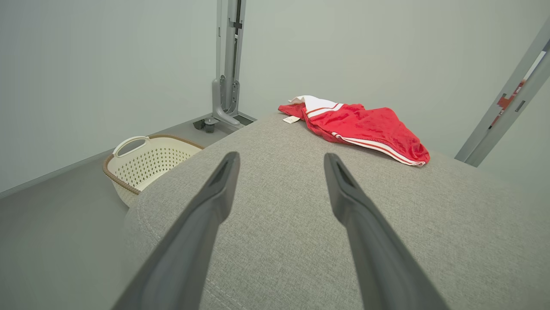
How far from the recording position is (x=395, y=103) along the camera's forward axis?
0.744 meters

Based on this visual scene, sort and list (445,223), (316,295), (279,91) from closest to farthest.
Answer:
(316,295) → (445,223) → (279,91)

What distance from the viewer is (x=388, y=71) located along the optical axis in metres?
0.719

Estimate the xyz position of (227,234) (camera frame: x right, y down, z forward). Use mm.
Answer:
(-51, 96, 231)

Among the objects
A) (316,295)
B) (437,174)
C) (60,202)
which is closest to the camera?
(316,295)

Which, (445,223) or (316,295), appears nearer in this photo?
(316,295)

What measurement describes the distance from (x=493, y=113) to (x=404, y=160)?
50.9 cm

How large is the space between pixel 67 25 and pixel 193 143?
1.413 ft

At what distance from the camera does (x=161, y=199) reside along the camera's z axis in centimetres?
26.8

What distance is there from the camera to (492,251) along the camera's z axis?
24.1 cm

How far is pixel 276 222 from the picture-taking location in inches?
9.68

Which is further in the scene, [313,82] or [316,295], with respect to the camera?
[313,82]

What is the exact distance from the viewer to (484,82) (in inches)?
23.49

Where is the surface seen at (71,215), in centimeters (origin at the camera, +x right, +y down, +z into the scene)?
(-55.8, 18.9, 55.5)

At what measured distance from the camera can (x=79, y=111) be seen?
0.577 metres

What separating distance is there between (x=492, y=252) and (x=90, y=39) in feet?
2.993

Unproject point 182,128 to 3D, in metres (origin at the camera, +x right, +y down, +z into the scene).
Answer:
(-0.451, -0.097, 1.031)

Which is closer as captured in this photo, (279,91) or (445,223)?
(445,223)

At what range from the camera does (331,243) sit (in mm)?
233

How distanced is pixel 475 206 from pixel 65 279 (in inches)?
31.59

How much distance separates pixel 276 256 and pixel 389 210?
16.6 cm

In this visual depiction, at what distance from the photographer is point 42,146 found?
53.3 cm

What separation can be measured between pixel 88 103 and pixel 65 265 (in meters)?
0.426
